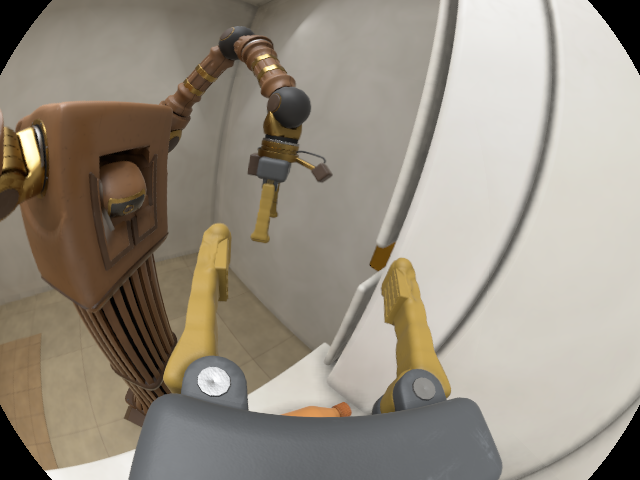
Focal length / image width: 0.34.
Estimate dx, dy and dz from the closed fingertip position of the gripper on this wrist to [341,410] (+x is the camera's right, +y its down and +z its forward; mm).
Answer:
(47, 319, 194)

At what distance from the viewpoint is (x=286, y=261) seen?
1443 mm

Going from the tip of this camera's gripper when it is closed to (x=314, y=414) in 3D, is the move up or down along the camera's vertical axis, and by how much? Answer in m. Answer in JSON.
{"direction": "down", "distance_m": 0.298}

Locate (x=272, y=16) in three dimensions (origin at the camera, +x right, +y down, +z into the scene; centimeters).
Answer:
(-39.7, -186.9, 108.7)

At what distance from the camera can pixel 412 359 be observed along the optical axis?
71 millimetres

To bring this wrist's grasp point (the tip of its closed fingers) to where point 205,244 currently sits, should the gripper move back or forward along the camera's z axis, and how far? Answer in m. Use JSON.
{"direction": "back", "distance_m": 0.032}

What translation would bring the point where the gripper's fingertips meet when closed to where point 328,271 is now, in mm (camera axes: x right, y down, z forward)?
(53, 165, 1078)

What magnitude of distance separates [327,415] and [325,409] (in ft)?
0.054

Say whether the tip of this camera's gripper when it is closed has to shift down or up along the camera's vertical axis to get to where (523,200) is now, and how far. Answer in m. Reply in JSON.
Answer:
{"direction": "up", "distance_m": 0.056}

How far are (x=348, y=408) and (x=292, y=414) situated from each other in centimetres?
11.4

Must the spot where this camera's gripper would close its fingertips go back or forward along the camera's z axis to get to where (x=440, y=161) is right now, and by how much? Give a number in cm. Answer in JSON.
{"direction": "forward", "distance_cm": 7.9}

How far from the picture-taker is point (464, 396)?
215 mm

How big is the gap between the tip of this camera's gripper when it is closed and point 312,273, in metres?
1.182

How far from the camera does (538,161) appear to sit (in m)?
0.139

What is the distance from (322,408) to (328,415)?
0.020m

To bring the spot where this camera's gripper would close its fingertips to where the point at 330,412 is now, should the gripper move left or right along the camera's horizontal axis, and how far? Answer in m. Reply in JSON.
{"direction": "right", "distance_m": 0.025}

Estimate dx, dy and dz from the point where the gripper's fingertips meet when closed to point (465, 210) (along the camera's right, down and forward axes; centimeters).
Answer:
(17.1, -4.6, 7.2)

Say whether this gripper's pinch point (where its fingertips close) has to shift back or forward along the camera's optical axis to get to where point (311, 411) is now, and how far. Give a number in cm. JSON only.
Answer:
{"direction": "forward", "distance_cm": 17.1}

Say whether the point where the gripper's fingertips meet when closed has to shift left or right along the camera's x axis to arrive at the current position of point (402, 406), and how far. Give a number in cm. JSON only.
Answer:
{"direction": "right", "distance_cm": 3.0}

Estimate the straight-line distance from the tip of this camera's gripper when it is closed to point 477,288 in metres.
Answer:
0.215
